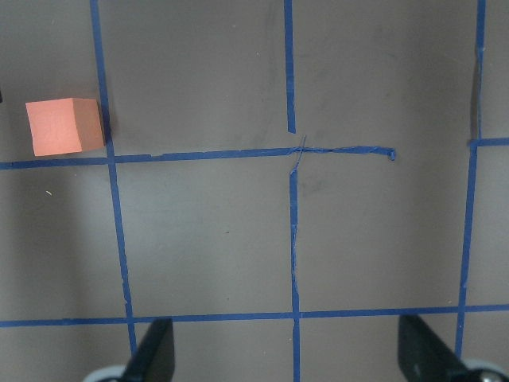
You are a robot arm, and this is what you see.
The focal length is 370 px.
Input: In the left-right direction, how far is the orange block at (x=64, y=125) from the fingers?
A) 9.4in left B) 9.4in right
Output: A) 9.4in left
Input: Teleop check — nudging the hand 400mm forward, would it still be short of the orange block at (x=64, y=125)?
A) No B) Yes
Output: A) No
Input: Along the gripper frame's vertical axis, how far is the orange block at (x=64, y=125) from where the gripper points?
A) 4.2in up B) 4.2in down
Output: A) 4.2in up
